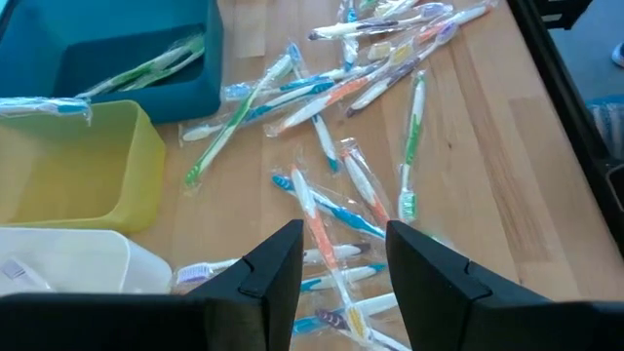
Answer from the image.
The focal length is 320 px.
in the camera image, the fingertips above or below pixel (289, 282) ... Above
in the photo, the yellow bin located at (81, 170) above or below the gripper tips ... Above
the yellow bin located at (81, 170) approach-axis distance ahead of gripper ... 10 inches
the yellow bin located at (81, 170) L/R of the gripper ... Left
